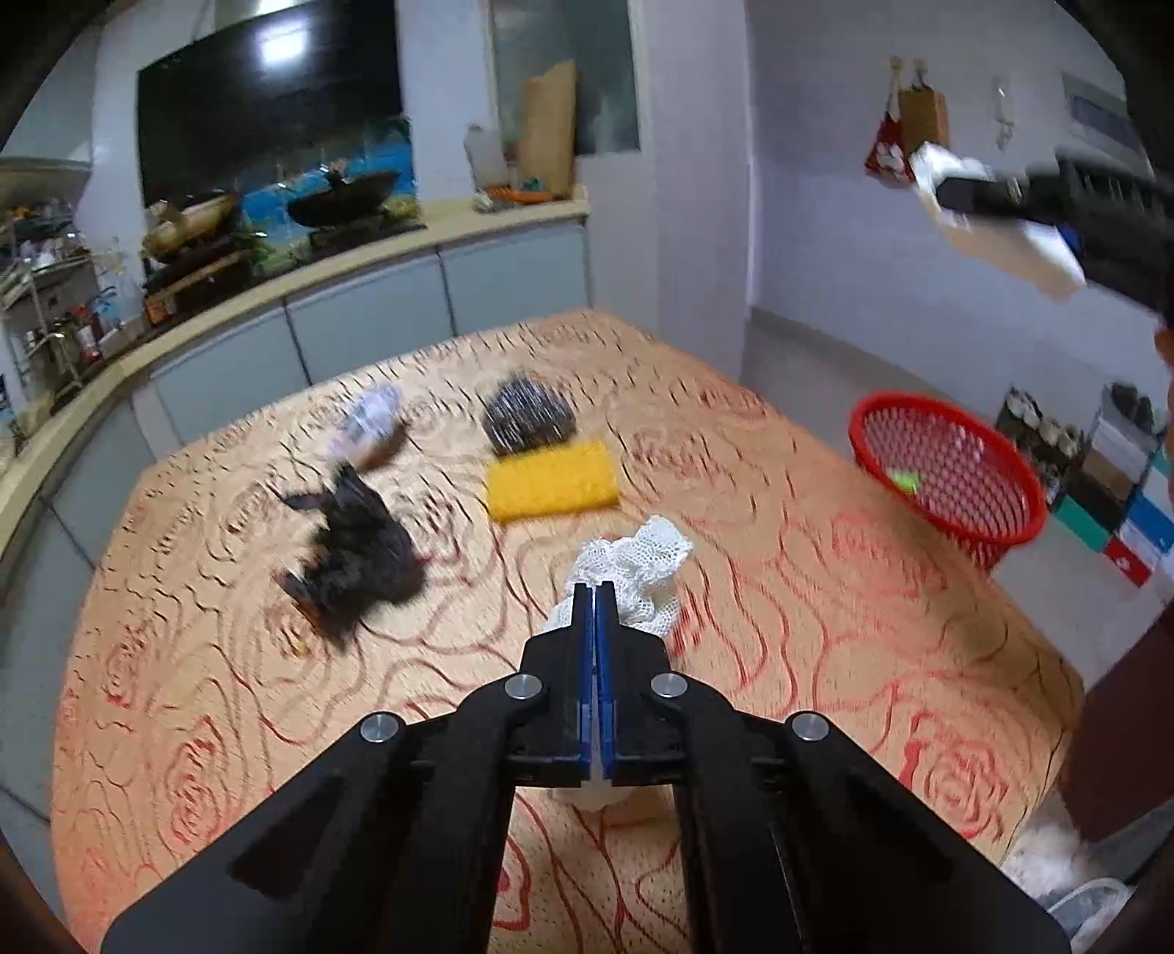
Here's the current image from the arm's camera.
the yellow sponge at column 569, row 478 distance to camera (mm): 269
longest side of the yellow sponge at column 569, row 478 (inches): 3
